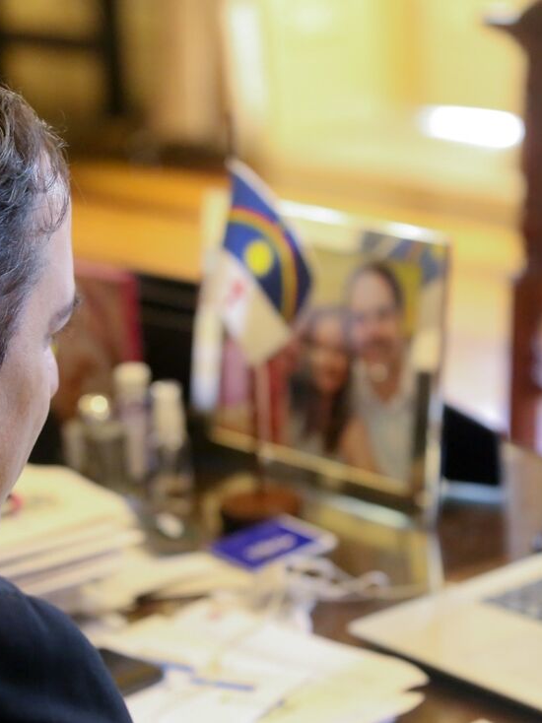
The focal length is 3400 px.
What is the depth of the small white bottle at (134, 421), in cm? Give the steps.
Opposite edges: (134, 360), (134, 482)
True size ≈ 9.0 cm
Size in pixels = 482 - 360 = 122 px
Distance = focal length × true size / size in pixels = 3400 × 9.0 / 122 = 250.8 cm
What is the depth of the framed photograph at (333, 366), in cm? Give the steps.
Opposite edges: (335, 212), (337, 489)
True size ≈ 20.0 cm
Size in pixels = √((337 - 335)² + (489 - 212)²) = 277 px
Distance = focal length × true size / size in pixels = 3400 × 20.0 / 277 = 245.5 cm
